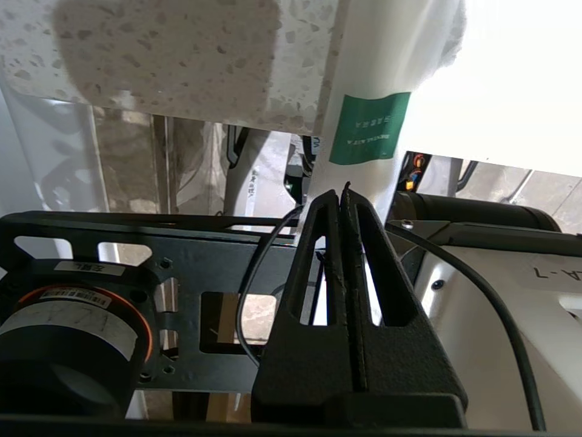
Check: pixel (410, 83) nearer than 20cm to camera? Yes.
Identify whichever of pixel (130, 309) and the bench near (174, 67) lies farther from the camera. Pixel (130, 309).
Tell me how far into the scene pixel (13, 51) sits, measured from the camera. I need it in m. 0.140m.
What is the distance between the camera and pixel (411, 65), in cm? 13.6cm.
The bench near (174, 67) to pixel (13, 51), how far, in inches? 2.1in.
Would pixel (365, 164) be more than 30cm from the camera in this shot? No.
